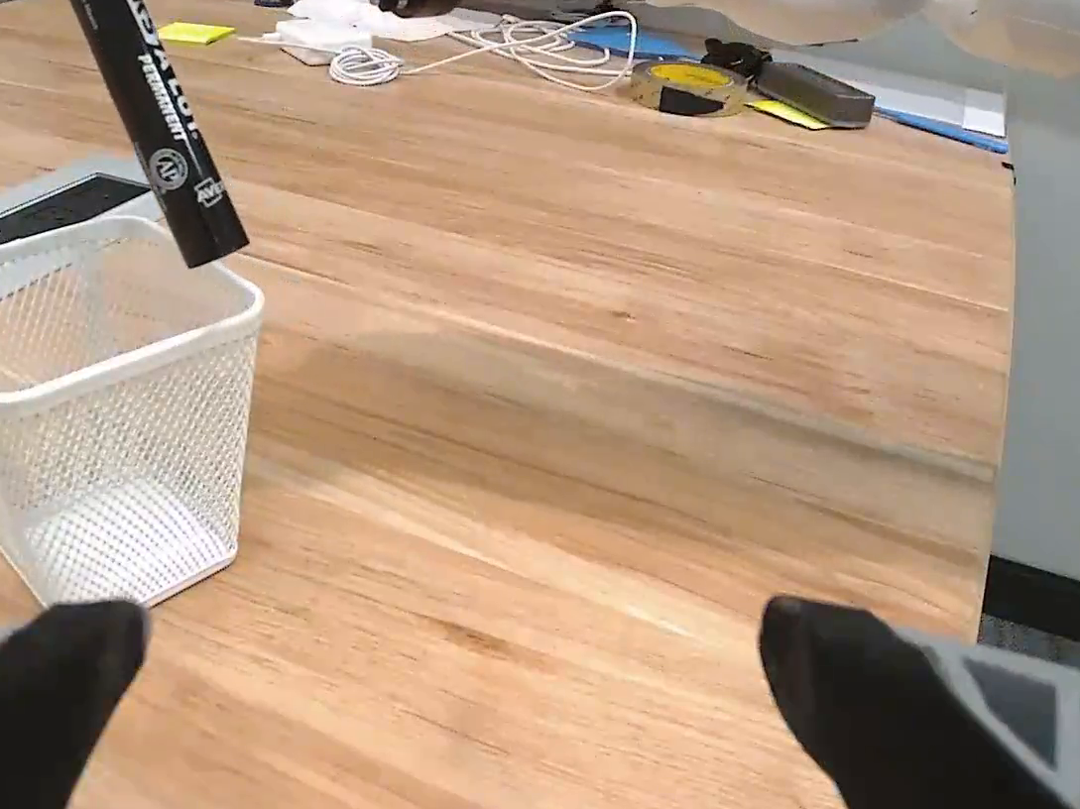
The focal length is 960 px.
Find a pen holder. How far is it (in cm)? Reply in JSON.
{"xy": [75, 498], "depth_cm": 27.8}
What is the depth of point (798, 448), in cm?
44.3
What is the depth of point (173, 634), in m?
0.325
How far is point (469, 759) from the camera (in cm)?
29.1
